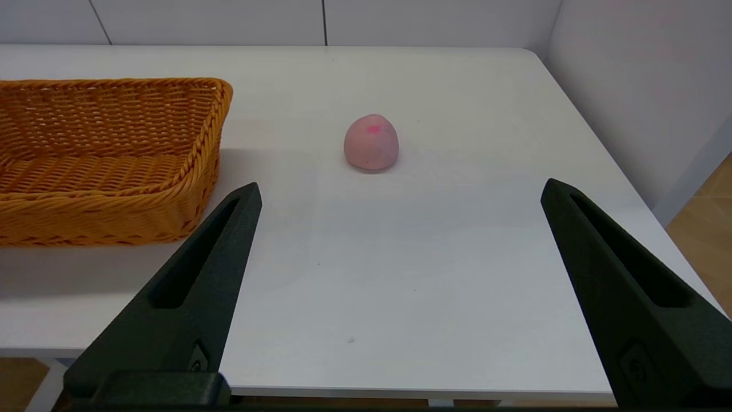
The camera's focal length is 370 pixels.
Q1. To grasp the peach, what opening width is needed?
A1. 5.8 centimeters

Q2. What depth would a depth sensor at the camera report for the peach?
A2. 37.4 centimeters

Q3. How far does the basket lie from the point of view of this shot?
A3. 39.7 centimeters

